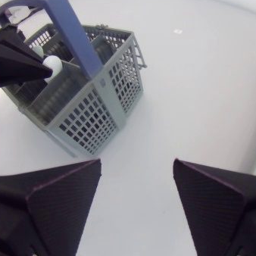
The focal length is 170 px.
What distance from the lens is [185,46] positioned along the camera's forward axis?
1.051 feet

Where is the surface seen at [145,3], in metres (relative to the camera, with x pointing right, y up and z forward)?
(0.052, 0.406, 0.454)

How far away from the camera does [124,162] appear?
241 mm

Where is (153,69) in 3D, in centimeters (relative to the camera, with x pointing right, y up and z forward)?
(4.7, 11.0, 30.8)

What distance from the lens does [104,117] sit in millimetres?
216

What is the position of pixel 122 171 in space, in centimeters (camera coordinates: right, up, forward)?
(-0.8, -6.1, 23.6)

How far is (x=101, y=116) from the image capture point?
0.209 meters

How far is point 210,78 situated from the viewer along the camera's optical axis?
27.2 centimetres

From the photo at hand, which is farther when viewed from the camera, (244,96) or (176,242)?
(244,96)

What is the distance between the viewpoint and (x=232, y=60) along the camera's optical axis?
0.279m

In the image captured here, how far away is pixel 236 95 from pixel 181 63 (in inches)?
4.76

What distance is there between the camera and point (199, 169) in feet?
0.248

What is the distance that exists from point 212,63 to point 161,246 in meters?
0.317

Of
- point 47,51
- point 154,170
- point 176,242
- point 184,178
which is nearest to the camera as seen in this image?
point 184,178

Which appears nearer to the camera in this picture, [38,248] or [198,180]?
[38,248]

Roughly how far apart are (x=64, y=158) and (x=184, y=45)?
320 millimetres

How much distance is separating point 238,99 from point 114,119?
0.204 m

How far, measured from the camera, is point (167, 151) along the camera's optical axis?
23.4cm

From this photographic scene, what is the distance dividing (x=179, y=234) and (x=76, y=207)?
168mm

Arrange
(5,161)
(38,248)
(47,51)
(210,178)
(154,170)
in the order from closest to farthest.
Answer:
(38,248), (210,178), (154,170), (47,51), (5,161)

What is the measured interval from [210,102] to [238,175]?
0.712 feet

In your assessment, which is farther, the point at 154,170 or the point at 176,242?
the point at 154,170

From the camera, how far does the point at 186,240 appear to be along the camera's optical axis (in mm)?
175
